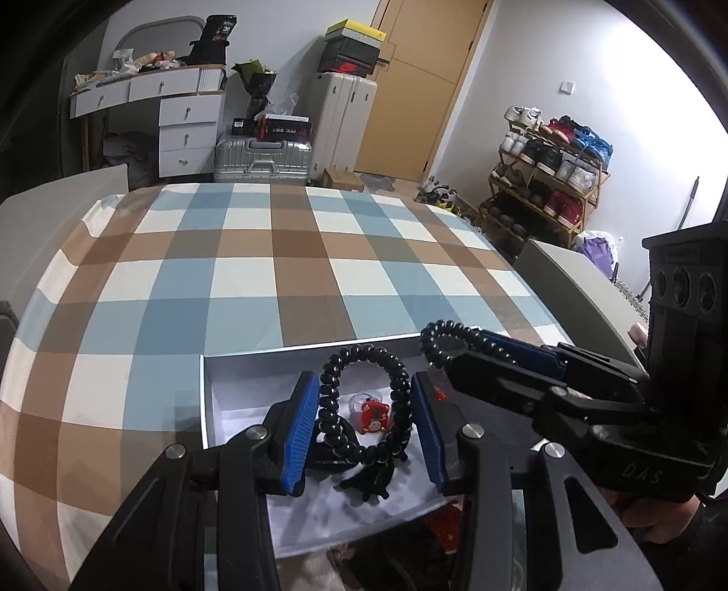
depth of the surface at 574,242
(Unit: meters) 1.150 m
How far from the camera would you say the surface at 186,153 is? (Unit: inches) 43.8 in
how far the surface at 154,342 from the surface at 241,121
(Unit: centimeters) 139.8 cm
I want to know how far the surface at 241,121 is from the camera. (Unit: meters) 1.071 m
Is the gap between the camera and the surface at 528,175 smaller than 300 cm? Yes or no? yes
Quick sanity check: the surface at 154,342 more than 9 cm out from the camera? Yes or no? yes
